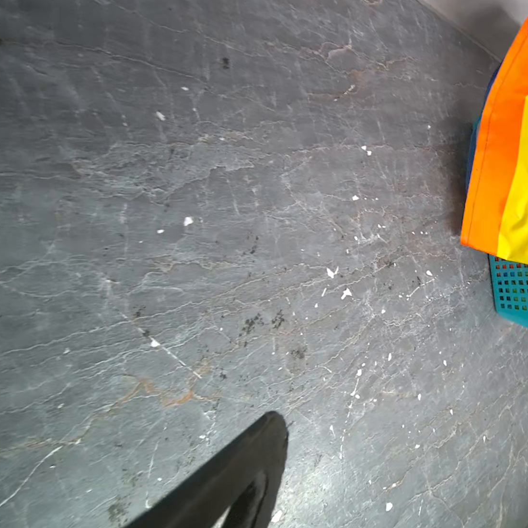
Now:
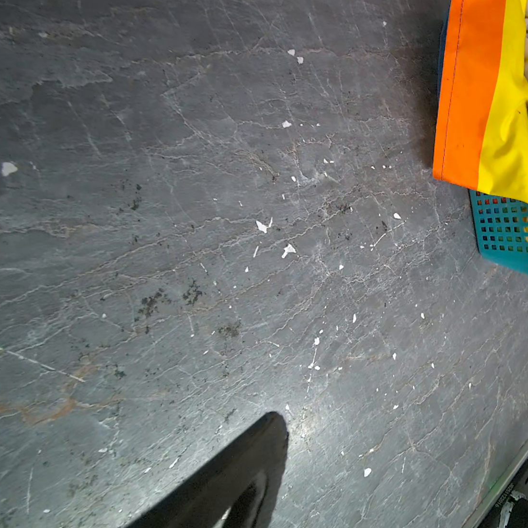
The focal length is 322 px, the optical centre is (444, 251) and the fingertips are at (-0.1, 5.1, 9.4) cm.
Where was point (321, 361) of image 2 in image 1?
[360, 390]
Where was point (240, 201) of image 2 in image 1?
[318, 253]
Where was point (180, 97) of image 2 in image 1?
[291, 178]
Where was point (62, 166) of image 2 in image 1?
[216, 221]
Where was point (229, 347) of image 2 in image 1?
[296, 367]
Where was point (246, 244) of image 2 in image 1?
[318, 285]
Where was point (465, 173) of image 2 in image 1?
[487, 241]
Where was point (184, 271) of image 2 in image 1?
[275, 301]
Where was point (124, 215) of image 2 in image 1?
[245, 257]
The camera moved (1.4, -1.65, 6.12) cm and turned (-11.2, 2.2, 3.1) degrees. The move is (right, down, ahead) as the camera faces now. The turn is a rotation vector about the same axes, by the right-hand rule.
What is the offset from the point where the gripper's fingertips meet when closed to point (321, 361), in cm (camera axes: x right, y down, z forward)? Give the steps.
In image 1: (360, 390)
Lens distortion: small
Corrected for the turn = (360, 390) rotated by (11.2, -2.2, -3.1) degrees = (358, 326)
Disparity in x = 358 - 321 = 37 px
Pixels from centre = 358 - 444 = -86 px
Depth = (focal length * move right - pixels from centre * move ahead) / disparity = (322 * 1.4 - (-86) * 6.12) / 37 = (450.8 - (-526.32)) / 37 = 977.12 / 37 = 26.4 cm
Right of the camera: about -10.1 cm
Down from the camera: about 8.4 cm
Offset = (right, down, depth) - fingertips = (-10.1, 8.4, 26.4) - (-0.1, 5.1, 9.4) = (-10.0, 3.3, 17.0) cm
Between the fingers? no
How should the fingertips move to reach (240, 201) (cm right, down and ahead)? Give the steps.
In image 1: (318, 253)
Lens distortion: small
Corrected for the turn = (318, 253) rotated by (11.2, -2.2, -3.1) degrees = (300, 196)
Disparity in x = 300 - 240 = 60 px
Pixels from centre = 300 - 444 = -144 px
Depth = (focal length * move right - pixels from centre * move ahead) / disparity = (322 * 1.4 - (-144) * 6.12) / 60 = (450.8 - (-881.28)) / 60 = 1332.08 / 60 = 22.2 cm
Right of the camera: about -14.1 cm
Down from the camera: about -3.2 cm
Offset = (right, down, depth) - fingertips = (-14.1, -3.2, 22.2) - (-0.1, 5.1, 9.4) = (-14.0, -8.3, 12.8) cm
Between the fingers? no
